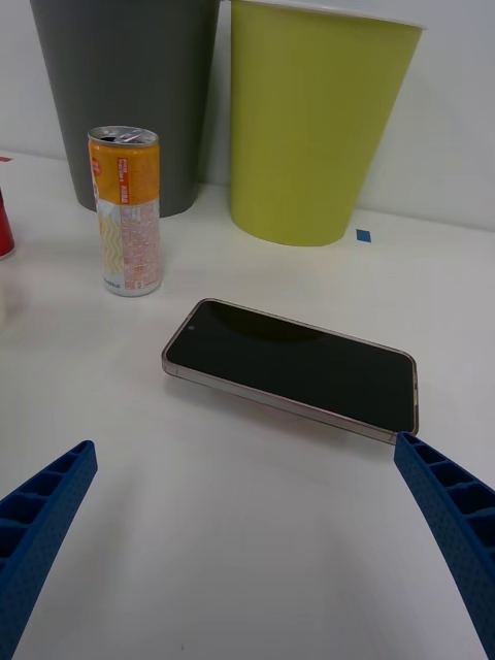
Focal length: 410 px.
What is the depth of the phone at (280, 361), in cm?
26.6
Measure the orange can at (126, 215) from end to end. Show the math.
Real size ≈ 13.8 cm
Edge pixels: (122, 127), (130, 296)
Size in pixels = √((130 - 122)² + (296 - 127)²) = 169 px
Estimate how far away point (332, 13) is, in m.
0.336
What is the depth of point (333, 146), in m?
0.419
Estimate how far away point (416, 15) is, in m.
0.477
